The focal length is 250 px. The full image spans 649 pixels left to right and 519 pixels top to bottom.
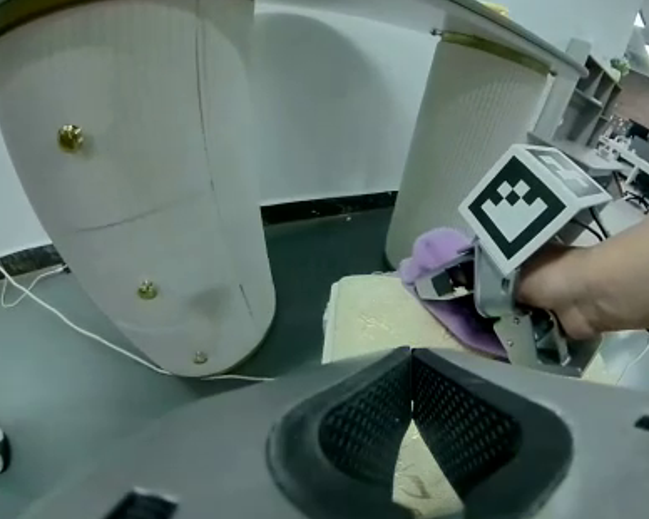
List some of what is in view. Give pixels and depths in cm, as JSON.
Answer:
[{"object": "seat", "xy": [365, 312], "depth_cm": 26.7}]

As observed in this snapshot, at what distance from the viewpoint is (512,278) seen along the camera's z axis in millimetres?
128

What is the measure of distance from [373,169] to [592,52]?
4.826 feet

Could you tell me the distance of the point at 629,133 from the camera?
1646mm

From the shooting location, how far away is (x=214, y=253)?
1.343 ft

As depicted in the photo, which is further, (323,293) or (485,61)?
(323,293)

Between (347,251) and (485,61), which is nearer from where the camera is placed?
(485,61)

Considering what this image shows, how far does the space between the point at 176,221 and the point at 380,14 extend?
57.1 centimetres

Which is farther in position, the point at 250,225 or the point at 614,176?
the point at 614,176

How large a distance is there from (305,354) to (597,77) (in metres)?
2.070

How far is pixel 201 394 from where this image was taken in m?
0.593

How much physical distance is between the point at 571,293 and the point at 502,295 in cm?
4.5

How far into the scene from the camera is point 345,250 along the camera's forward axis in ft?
3.102

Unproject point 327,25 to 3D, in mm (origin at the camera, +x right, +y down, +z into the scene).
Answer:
(-42, -665, 570)

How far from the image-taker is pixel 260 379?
0.625m

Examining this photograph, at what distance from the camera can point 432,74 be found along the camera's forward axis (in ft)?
1.480

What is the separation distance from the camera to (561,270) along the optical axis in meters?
0.111

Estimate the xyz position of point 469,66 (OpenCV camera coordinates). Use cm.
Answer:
(26.0, -38.4, 35.2)
